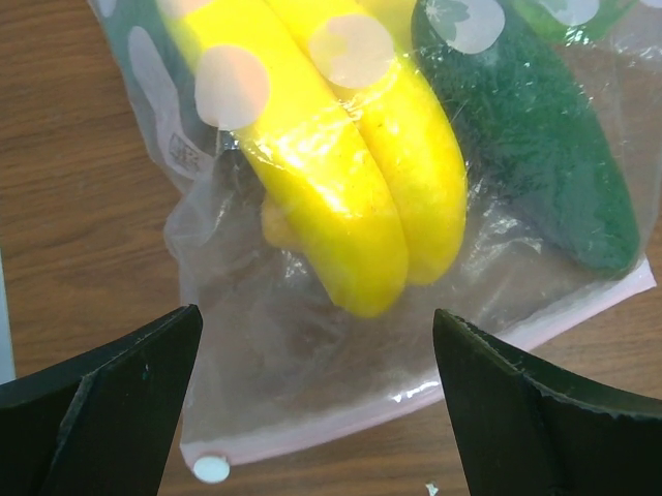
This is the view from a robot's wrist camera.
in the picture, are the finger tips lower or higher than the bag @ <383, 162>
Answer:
lower
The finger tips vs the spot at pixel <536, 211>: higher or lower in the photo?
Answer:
lower
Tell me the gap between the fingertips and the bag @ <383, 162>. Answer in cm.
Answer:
approx. 6.0 centimetres
